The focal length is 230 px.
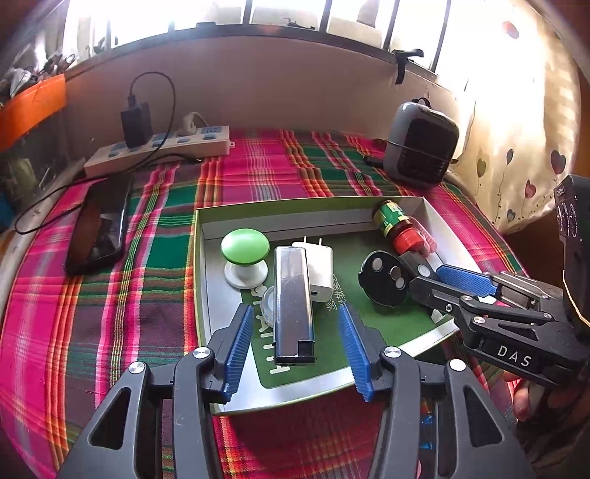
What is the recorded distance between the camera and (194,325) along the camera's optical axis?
140 mm

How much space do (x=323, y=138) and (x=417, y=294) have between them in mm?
363

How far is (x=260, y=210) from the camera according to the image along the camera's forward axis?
18.4 cm

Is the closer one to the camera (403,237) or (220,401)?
(220,401)

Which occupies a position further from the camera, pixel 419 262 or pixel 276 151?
pixel 276 151

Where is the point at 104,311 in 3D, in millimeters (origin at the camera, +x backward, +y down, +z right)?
(-129, 48, -152)

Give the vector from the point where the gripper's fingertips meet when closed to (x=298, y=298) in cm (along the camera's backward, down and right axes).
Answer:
(-0.1, -0.7, 0.2)

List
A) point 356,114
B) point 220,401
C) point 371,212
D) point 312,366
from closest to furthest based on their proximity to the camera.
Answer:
1. point 220,401
2. point 312,366
3. point 371,212
4. point 356,114

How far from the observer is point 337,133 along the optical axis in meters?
0.432

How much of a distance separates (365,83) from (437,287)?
1.405ft

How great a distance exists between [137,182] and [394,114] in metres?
0.514

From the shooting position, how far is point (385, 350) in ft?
0.251

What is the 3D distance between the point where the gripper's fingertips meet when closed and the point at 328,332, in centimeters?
3.8

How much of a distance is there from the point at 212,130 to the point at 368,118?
0.322 m

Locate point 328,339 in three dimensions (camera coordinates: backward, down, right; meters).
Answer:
(-0.146, 0.061, 0.023)

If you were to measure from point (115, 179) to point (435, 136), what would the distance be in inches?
18.08

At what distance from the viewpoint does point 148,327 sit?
131 millimetres

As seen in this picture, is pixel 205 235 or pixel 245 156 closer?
pixel 205 235

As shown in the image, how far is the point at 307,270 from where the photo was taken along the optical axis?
0.484 ft

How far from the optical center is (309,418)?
110 mm

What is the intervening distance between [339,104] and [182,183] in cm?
34.3

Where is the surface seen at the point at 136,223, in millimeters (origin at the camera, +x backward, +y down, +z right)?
(-195, -29, -165)

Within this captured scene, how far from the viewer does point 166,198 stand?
0.730ft

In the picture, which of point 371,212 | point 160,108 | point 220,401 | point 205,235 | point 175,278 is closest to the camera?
point 220,401

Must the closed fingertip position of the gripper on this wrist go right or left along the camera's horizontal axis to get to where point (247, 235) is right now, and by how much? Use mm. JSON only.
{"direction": "left", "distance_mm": 33}

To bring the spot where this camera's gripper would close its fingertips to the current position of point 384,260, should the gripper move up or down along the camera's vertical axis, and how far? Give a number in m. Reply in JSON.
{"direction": "up", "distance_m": 0.027}

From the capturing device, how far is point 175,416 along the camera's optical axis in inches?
1.74
